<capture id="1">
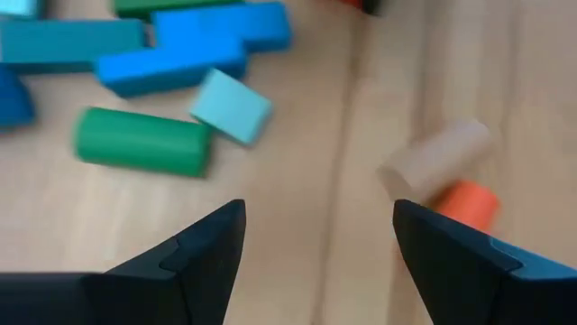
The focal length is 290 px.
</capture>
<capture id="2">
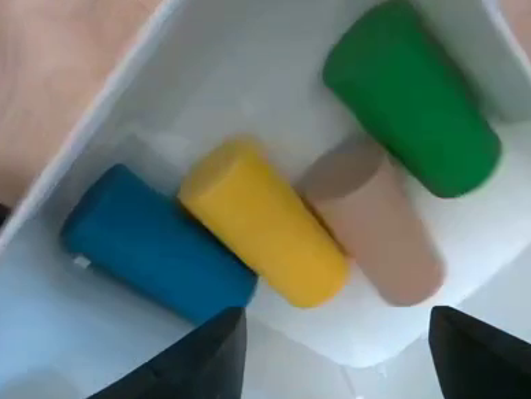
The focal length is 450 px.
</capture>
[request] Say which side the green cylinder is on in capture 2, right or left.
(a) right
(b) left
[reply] (a) right
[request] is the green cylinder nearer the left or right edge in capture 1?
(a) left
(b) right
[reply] (a) left
